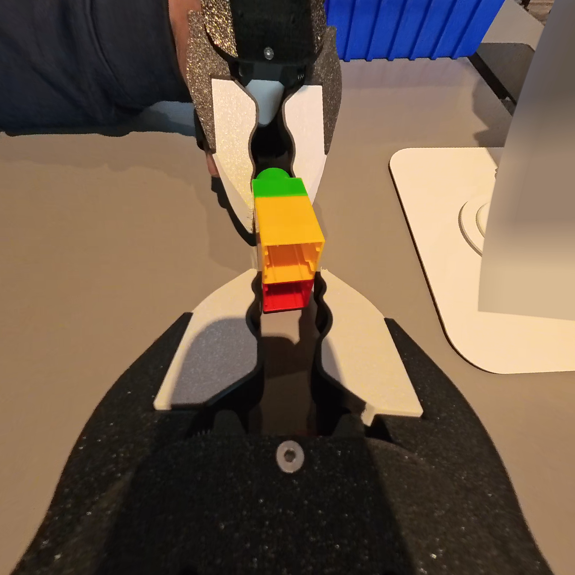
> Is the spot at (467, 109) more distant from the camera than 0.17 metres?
Yes
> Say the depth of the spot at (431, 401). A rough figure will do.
Maybe 7 centimetres.
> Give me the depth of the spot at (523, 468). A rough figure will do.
The depth is 14 centimetres.
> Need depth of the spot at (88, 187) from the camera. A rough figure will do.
I'd say 23 centimetres.
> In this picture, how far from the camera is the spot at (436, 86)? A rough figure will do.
I'd say 32 centimetres.
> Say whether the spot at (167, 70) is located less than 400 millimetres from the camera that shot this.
Yes
